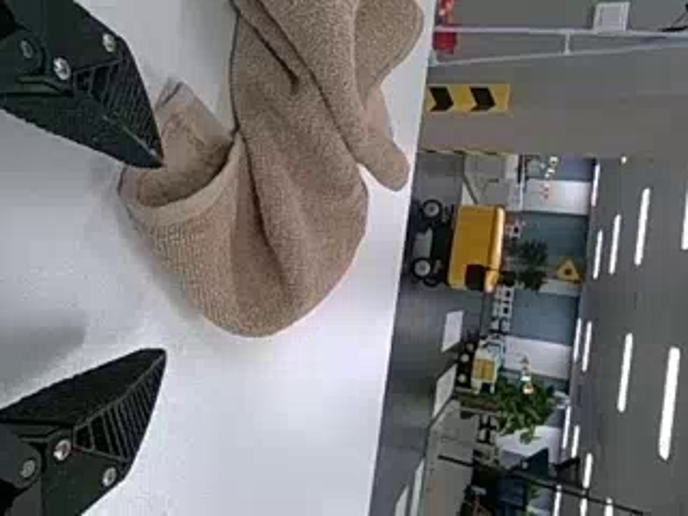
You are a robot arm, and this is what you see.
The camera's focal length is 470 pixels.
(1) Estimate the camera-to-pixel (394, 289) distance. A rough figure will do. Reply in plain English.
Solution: I'd say 0.6m.
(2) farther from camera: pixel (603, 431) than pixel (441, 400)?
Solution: yes
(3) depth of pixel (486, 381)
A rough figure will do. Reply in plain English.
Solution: That's 8.3m.
